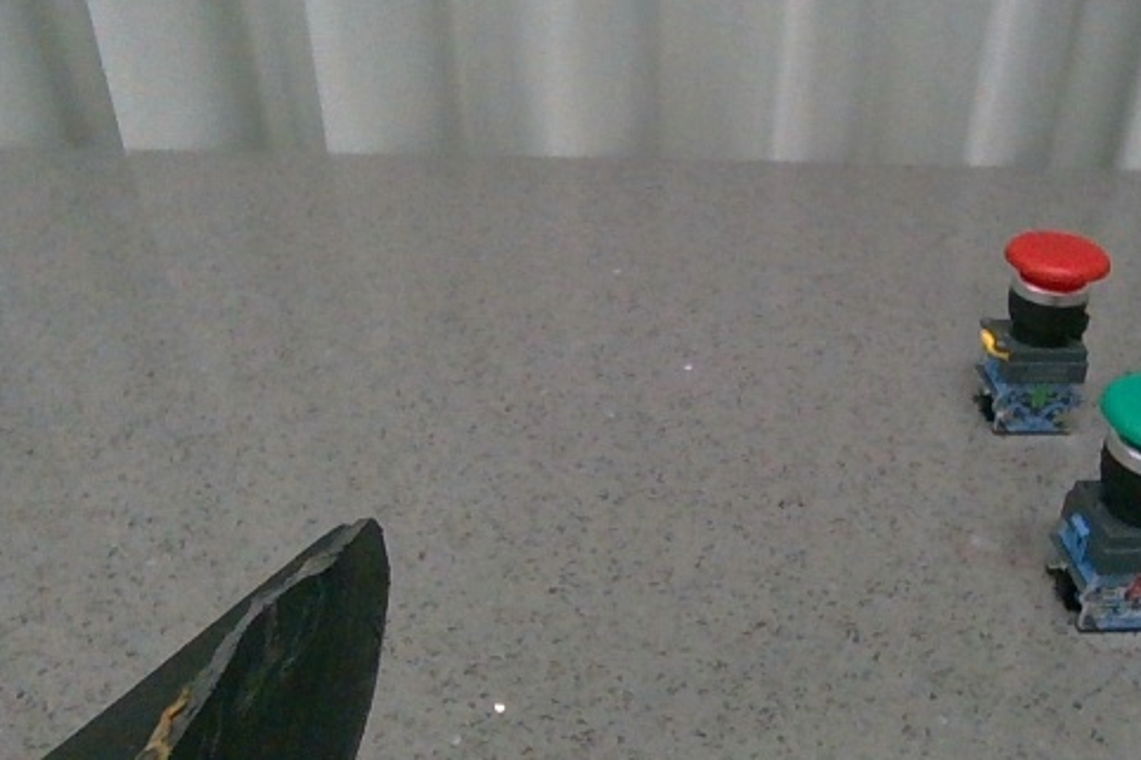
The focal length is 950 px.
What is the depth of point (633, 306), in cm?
48.4
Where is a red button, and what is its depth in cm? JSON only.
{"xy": [1056, 259], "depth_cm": 35.3}
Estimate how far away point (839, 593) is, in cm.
30.7
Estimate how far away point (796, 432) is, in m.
0.387
